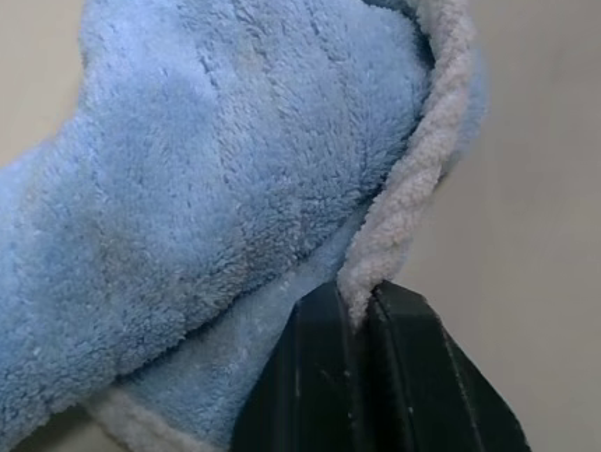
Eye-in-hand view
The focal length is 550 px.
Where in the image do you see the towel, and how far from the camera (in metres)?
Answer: <176, 193>, 0.090 m
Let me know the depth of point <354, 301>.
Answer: 0.089 m
